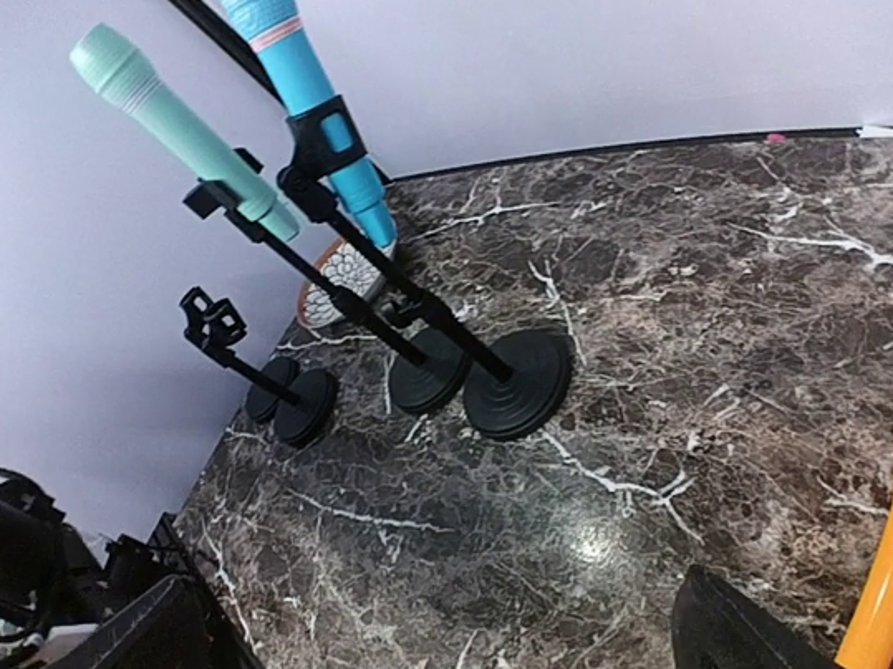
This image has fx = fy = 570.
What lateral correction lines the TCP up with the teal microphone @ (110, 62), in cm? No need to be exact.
Left: 23 centimeters
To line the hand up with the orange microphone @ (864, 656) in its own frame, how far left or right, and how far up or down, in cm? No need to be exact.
Right: 22 centimeters; down: 16 centimeters
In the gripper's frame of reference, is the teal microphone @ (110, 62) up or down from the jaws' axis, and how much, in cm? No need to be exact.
Up: 12 centimeters
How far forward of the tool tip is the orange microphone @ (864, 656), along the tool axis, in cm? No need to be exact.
5 centimeters
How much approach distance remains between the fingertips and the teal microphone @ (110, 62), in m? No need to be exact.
0.31 meters
